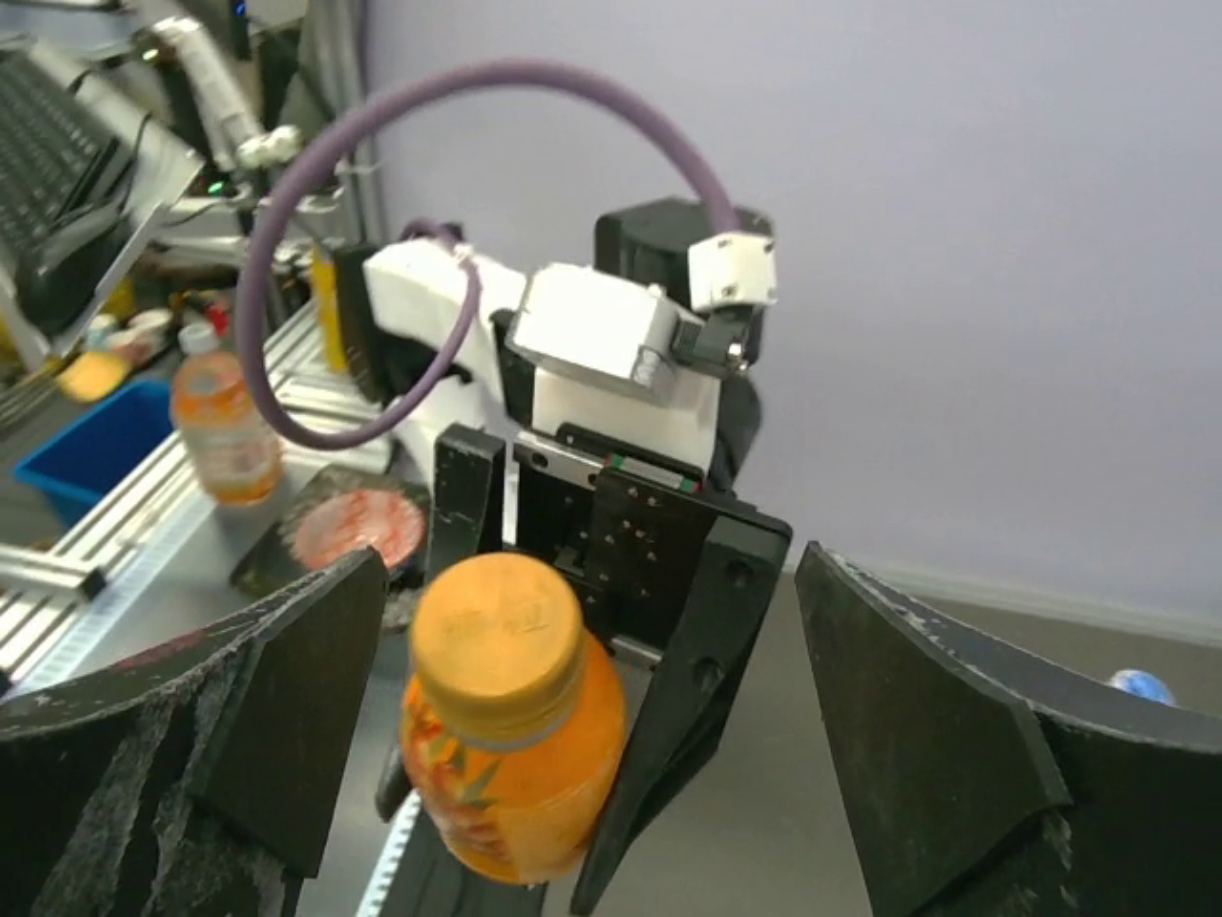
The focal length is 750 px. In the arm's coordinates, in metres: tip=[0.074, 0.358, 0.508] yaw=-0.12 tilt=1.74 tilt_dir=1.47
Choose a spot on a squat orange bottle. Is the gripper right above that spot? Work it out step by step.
Squat orange bottle: pixel (510, 736)
Going straight down, the gripper lands at: (580, 682)
Gap right in the picture ~ -0.016 m
Gap up in the picture ~ -0.009 m
Picture right, in the arm's axes = (cos(yaw), sin(yaw)) = (cos(-0.12), sin(-0.12)) = (0.993, -0.120)
Picture up, in the arm's axes = (-sin(yaw), cos(yaw)) = (0.120, 0.993)
Move = gap right * picture right + gap up * picture up = -0.016 * (0.993, -0.120) + (-0.009) * (0.120, 0.993) = (-0.017, -0.007) m
Goal = tip + move = (0.074, 0.358) + (-0.017, -0.007) = (0.057, 0.351) m
Distance to move = sqrt((-0.017)**2 + (-0.007)**2) = 0.018 m
Lined up (within 0.02 m)? 0.018 < 0.02, so yes
